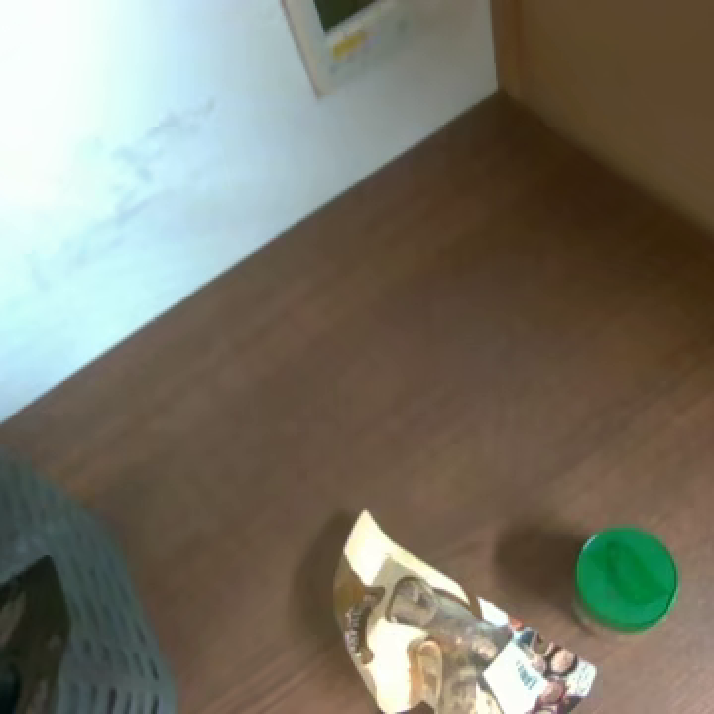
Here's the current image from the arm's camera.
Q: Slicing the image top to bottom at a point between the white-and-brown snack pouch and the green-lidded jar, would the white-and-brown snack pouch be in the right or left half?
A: left
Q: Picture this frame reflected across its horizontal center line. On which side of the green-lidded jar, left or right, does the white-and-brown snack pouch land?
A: left
